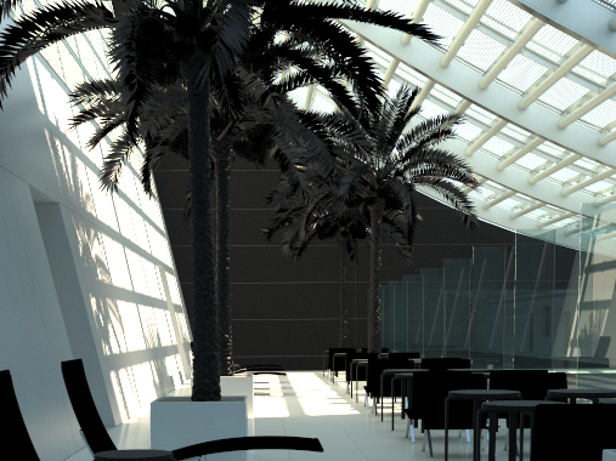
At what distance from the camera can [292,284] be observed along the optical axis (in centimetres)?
3623

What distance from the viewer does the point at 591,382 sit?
11.0 metres

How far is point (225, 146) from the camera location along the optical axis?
687 inches

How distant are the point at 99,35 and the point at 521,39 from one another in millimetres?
12757

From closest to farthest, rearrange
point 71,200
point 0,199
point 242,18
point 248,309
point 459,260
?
point 242,18, point 0,199, point 71,200, point 459,260, point 248,309

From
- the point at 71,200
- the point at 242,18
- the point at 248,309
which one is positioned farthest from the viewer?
the point at 248,309

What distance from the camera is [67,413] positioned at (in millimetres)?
11982

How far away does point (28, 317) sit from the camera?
1135 centimetres

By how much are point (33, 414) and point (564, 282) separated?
681cm

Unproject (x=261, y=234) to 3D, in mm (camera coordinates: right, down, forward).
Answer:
(-1452, 178, 34031)

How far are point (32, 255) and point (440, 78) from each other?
533 inches

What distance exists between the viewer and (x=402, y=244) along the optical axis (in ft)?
108

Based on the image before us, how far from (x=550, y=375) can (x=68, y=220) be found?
757cm

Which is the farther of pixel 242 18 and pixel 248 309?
pixel 248 309

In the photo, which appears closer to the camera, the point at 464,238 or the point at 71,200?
the point at 71,200

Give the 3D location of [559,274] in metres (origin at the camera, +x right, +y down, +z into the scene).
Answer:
(3.20, 0.58, 13.73)

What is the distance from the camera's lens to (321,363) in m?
36.0

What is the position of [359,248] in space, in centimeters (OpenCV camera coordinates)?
(172, 64, 3642)

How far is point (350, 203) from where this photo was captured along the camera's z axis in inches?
990

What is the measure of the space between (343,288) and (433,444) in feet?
67.7

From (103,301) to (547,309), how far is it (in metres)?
7.22

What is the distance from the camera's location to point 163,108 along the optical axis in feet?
52.6
